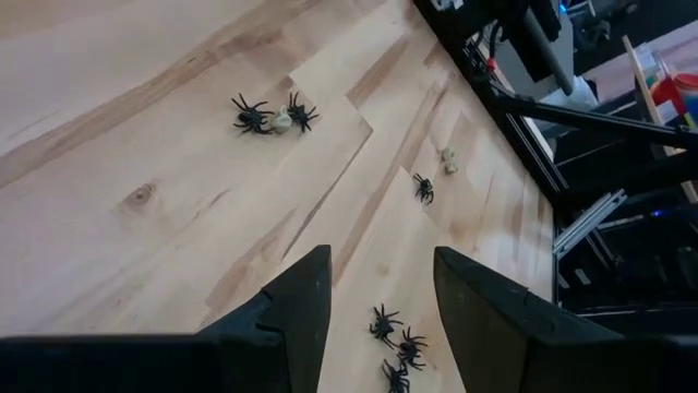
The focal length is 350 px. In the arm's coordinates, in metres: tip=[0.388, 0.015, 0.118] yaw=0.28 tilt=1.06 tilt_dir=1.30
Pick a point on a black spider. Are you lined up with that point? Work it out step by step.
Black spider: at (253, 118)
Spot straight below the gripper: (217, 314)
Gap right in the image ≈ 0.000 m
Gap up in the image ≈ 0.131 m
Image right, in the arm's axes = (cos(yaw), sin(yaw)) = (cos(0.28), sin(0.28)) = (0.961, 0.276)
Image up, in the arm's axes = (-sin(yaw), cos(yaw)) = (-0.276, 0.961)
Move = gap right * image right + gap up * image up = 0.000 * (0.961, 0.276) + 0.131 * (-0.276, 0.961) = (-0.036, 0.126) m
Goal = tip + move = (0.388, 0.015) + (-0.036, 0.126) = (0.352, 0.141) m
Distance to move = sqrt((-0.036)^2 + 0.126^2) = 0.131 m
Lined up (within 0.02 m)? 0.131 >= 0.02, so no
